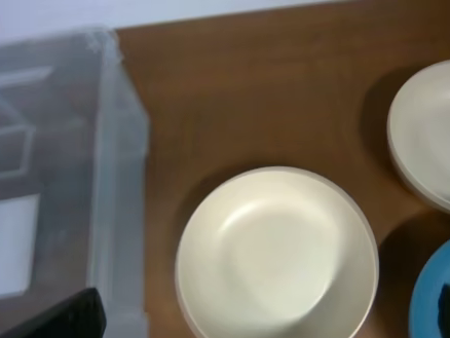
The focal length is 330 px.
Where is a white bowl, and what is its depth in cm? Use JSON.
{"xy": [276, 270], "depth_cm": 37.6}
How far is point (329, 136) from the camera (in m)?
0.436
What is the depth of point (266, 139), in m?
0.443
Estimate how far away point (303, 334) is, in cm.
35.2
